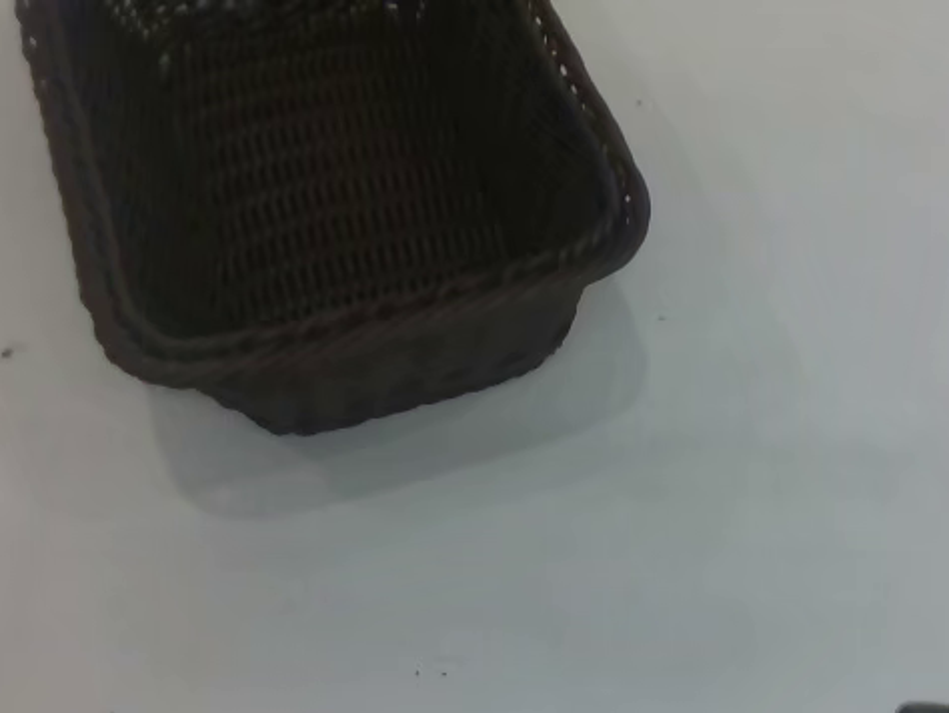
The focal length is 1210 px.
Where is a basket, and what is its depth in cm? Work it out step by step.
Position in the image: (371, 361)
Edge pixels: (65, 217), (649, 217)
Size in pixels = 649 - 65 = 584 px
Real size ≈ 20.3 cm
Distance = focal length × real size / size in pixels = 1210 × 20.3 / 584 = 42.1 cm
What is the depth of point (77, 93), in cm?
45.9
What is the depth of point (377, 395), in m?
0.48
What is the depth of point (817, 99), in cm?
63.3
